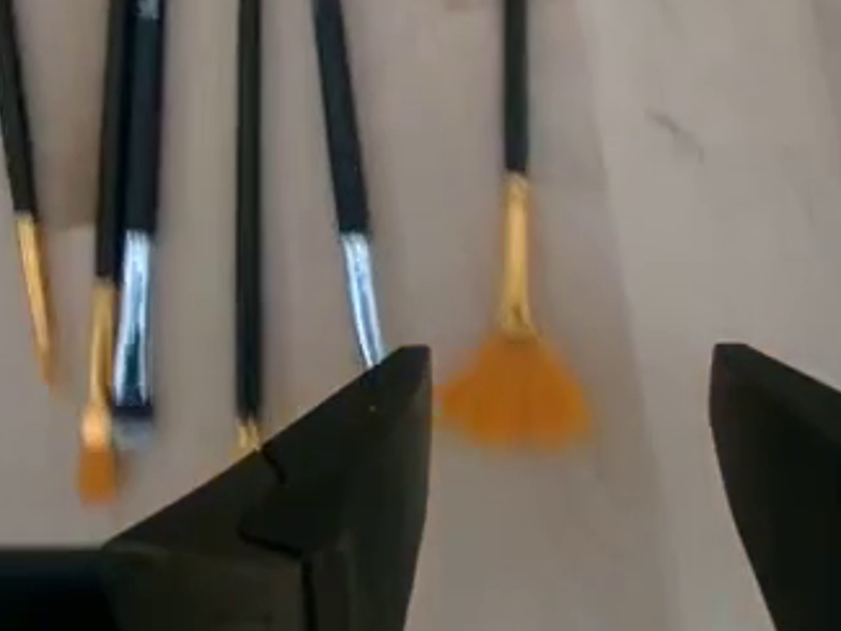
Query: Hey, is the hand aimed at the fan brush at pixel (511, 381) to within about 2 centimeters? Write 1 for yes and 0 for no.
Result: 0
Query: Measured only along the gripper's pointing direction, how far away from the fingertips is the fan brush at pixel (511, 381)?
Result: Roughly 4.9 centimeters.
